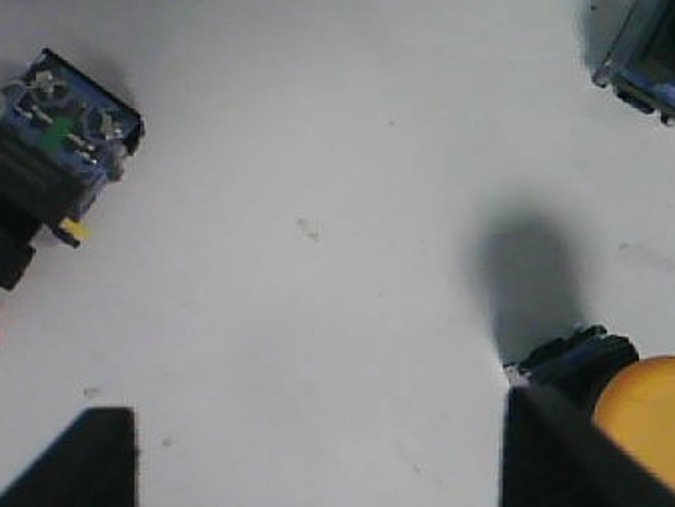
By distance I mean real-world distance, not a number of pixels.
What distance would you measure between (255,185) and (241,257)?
22 millimetres

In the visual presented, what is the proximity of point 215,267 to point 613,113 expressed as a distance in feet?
0.443

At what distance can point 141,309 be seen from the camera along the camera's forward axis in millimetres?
296

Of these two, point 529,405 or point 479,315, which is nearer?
point 529,405

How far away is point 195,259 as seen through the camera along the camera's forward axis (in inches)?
11.70

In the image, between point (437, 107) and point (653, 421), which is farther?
point (437, 107)

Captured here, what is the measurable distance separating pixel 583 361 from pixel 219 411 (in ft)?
0.354

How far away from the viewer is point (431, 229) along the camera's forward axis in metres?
0.305

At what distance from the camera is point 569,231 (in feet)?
1.015

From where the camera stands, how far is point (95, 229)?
0.964ft

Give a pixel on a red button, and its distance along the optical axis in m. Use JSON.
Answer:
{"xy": [7, 201], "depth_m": 0.265}

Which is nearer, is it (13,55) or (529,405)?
(529,405)

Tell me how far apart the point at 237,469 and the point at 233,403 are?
20 mm

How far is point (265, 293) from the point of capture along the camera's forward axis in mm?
300

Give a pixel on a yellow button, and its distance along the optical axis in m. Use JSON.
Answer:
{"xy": [663, 421], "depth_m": 0.235}

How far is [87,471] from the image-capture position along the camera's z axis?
0.094 meters

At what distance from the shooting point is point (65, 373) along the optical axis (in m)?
0.293

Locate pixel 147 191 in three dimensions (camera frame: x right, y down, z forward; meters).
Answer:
(-0.057, -0.019, 0.295)

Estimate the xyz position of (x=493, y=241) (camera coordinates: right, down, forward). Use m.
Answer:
(0.049, -0.004, 0.307)
